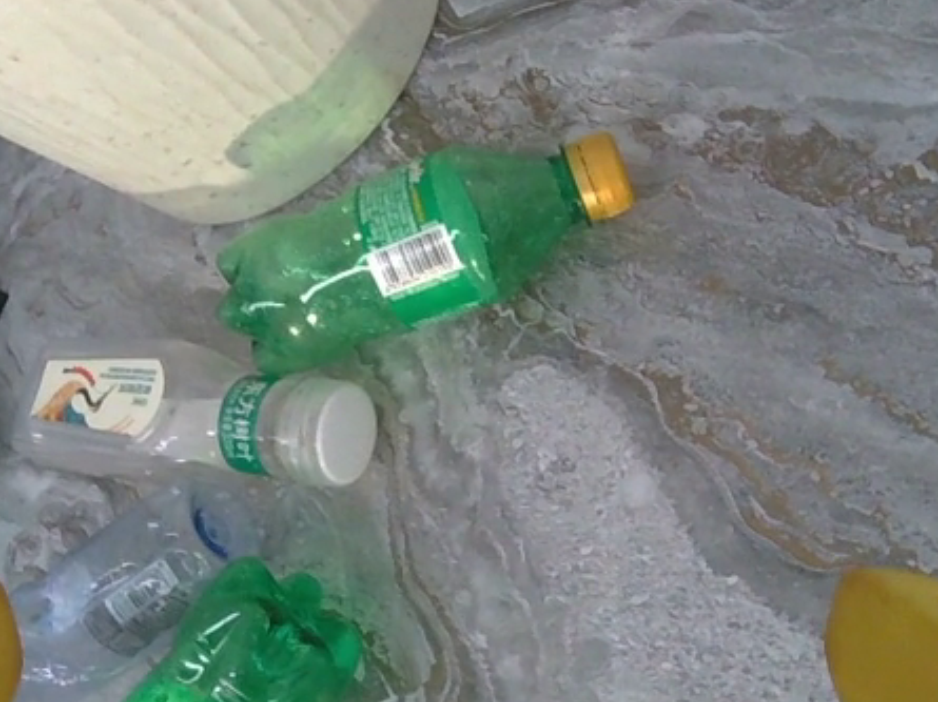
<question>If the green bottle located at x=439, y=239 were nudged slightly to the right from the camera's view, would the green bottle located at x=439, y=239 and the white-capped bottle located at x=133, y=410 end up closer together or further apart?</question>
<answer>Further apart</answer>
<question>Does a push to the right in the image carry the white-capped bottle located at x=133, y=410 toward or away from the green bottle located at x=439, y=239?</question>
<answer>Toward</answer>
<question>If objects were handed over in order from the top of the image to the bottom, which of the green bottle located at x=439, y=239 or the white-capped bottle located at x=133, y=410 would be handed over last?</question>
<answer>The white-capped bottle</answer>
